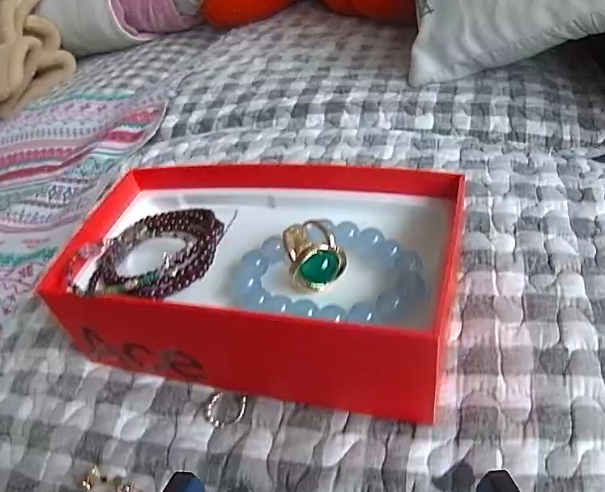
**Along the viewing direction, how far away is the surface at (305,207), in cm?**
Depth: 23.7cm.

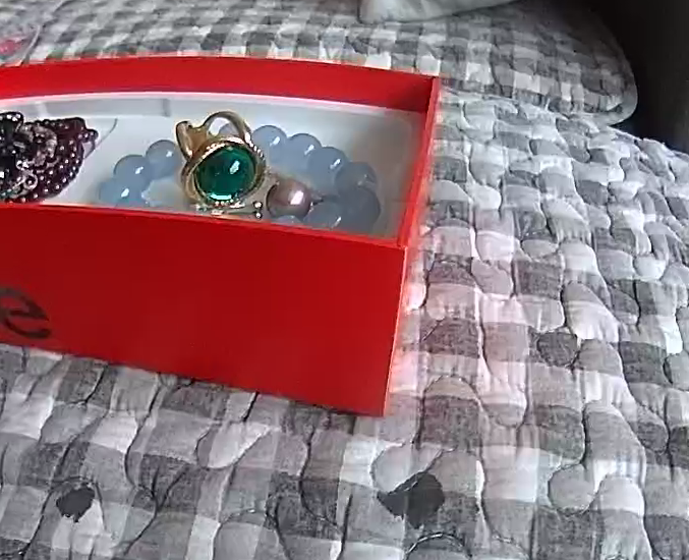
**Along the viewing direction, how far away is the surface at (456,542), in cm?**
Depth: 13.8cm.

